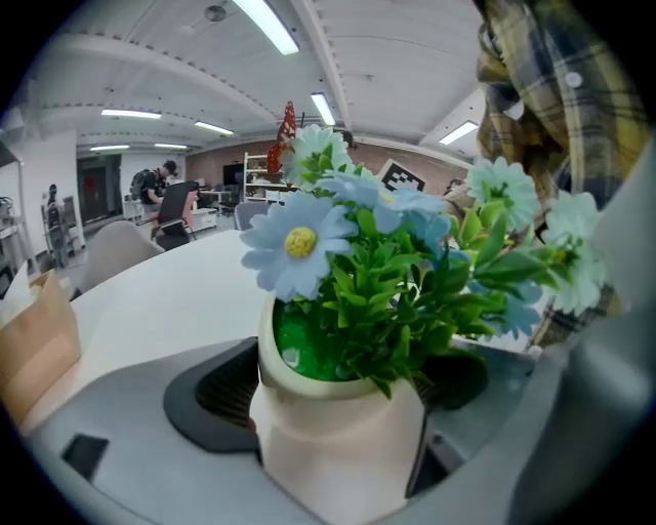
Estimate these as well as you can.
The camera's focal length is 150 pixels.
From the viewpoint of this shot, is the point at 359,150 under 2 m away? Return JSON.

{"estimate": false}

